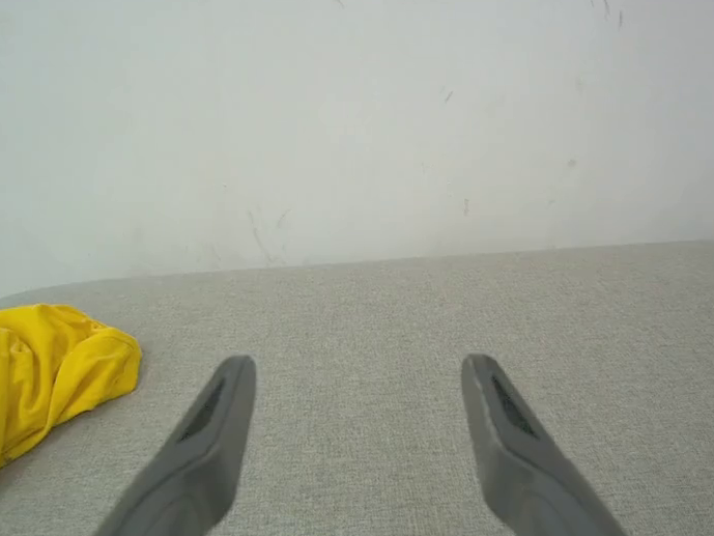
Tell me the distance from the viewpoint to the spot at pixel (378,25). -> 21 in
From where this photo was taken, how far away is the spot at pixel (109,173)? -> 24 in
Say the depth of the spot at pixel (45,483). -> 11 in
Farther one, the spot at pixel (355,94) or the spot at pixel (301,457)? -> the spot at pixel (355,94)
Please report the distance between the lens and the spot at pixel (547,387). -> 12 in
